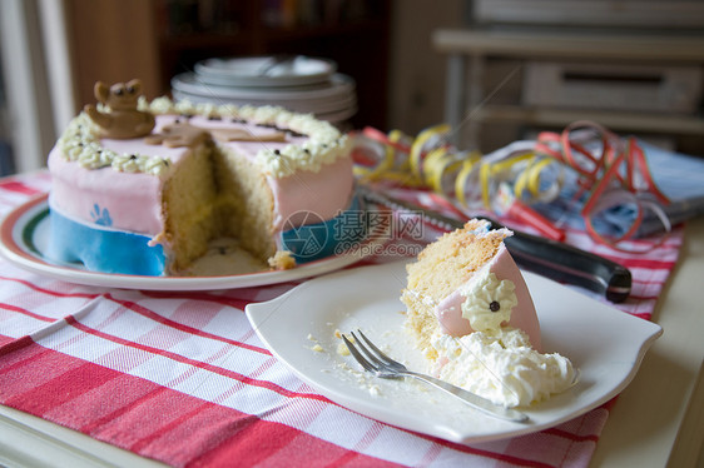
Before I do anything, I need to know how wide the pink fondant slice near column 517, row 313 is.
A) 58mm
B) 18mm
C) 10mm
D) 33mm
A)
I need the length of the birthday cake near column 193, row 183.
A) 230mm
B) 468mm
C) 953mm
A)
What's the depth to the birthday cake near column 193, row 183?
A) 802mm
B) 394mm
A)
